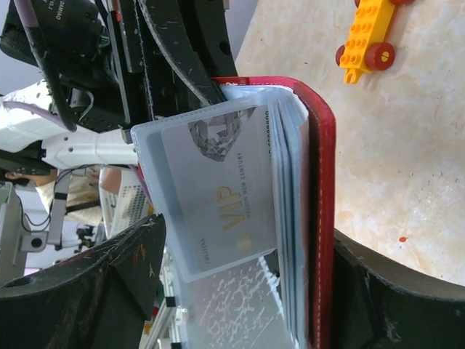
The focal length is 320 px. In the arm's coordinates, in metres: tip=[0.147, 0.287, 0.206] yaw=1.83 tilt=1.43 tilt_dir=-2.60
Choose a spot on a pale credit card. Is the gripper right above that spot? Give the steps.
Pale credit card: at (217, 147)
Going straight down, the gripper lands at: (231, 219)
Offset right in the picture ≈ 0.029 m (as if seen from straight overhead; perspective puts the point's pixel left of the landing spot)
Offset up in the picture ≈ 0.020 m
Picture right, in the arm's axes = (cos(yaw), sin(yaw)) = (cos(1.83), sin(1.83)) = (-0.256, 0.967)
Picture up, in the arm's axes = (-sin(yaw), cos(yaw)) = (-0.967, -0.256)
Move = offset right × picture right + offset up × picture up = 0.029 × (-0.256, 0.967) + 0.020 × (-0.967, -0.256) = (-0.027, 0.023) m
New position = tip + move = (0.147, 0.287) + (-0.027, 0.023) = (0.120, 0.310) m
Length of the move = √((-0.027)² + 0.023²) = 0.035 m
Lined up (within 0.02 m)? 0.035 ≥ 0.02, so no
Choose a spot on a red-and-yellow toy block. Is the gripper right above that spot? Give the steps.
Red-and-yellow toy block: at (367, 54)
Going straight down, the gripper lands at: (231, 219)
Offset right in the picture ≈ -0.024 m (as if seen from straight overhead; perspective puts the point's pixel right of the landing spot)
Offset up in the picture ≈ 0.196 m
Picture right, in the arm's axes = (cos(yaw), sin(yaw)) = (cos(1.83), sin(1.83)) = (-0.256, 0.967)
Picture up, in the arm's axes = (-sin(yaw), cos(yaw)) = (-0.967, -0.256)
Move = offset right × picture right + offset up × picture up = -0.024 × (-0.256, 0.967) + 0.196 × (-0.967, -0.256) = (-0.183, -0.073) m
New position = tip + move = (0.147, 0.287) + (-0.183, -0.073) = (-0.036, 0.214) m
Length of the move = √((-0.183)² + (-0.073)²) = 0.197 m
Lined up (within 0.02 m)? 0.197 ≥ 0.02, so no
